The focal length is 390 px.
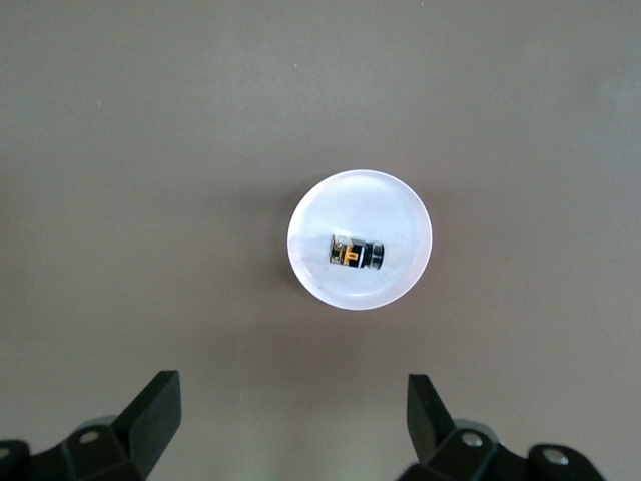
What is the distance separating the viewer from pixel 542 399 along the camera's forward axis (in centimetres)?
58.2

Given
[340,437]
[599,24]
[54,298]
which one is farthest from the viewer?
[340,437]

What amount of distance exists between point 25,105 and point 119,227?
0.178m

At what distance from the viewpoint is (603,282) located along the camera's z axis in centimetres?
53.7

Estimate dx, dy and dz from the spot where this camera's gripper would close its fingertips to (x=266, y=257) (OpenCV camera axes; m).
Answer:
(-0.064, -0.040, 0.355)

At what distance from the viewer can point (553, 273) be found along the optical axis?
532mm

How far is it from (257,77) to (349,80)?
109 millimetres

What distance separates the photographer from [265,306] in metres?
0.537

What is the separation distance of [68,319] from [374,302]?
0.424m

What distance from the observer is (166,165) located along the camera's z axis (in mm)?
485

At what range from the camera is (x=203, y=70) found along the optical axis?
45.8 cm

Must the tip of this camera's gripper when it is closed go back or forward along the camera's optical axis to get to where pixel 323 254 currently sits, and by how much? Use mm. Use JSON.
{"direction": "forward", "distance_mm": 352}

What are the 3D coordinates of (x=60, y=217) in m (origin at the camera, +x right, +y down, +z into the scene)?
(-0.341, -0.031, 0.499)

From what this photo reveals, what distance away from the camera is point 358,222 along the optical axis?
50.7cm

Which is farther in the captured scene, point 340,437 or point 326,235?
point 340,437

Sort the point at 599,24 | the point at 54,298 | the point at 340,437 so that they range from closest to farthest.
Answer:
the point at 599,24 → the point at 54,298 → the point at 340,437

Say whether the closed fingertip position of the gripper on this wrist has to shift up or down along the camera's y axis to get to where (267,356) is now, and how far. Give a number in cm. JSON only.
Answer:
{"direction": "down", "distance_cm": 10.4}

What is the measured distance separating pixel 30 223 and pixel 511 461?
1.943 feet

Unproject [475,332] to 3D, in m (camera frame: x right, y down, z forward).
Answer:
(0.218, 0.129, 0.553)

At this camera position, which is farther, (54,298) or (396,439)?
(396,439)

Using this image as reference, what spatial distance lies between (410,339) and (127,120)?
0.470 metres

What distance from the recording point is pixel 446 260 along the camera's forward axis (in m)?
0.525

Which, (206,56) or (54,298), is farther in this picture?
(54,298)

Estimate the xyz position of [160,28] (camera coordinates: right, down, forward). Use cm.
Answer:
(-18.8, -24.8, 44.5)

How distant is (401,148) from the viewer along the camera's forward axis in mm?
486

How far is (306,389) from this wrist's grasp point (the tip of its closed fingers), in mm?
437

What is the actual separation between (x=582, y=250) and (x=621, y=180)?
100 mm
